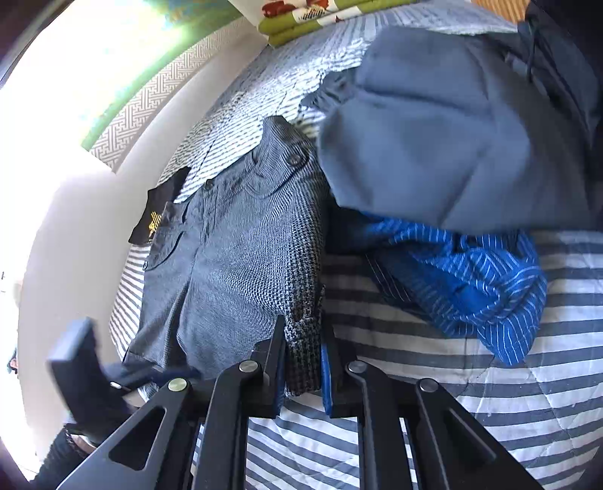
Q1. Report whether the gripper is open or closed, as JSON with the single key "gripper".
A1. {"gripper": "closed"}

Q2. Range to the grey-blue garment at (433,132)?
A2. about 91 millimetres

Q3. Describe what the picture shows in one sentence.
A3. A robot gripper reaches over a bed with a striped cover, where a grey woven garment, a dark grey cloth item and a blue striped garment are lying.

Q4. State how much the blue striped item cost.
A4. Can't tell from the photo.

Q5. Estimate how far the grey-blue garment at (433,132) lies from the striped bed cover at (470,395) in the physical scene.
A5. about 161 millimetres

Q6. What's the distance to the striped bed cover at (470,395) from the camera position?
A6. about 103 millimetres

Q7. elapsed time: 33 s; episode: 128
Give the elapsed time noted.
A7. 33 s

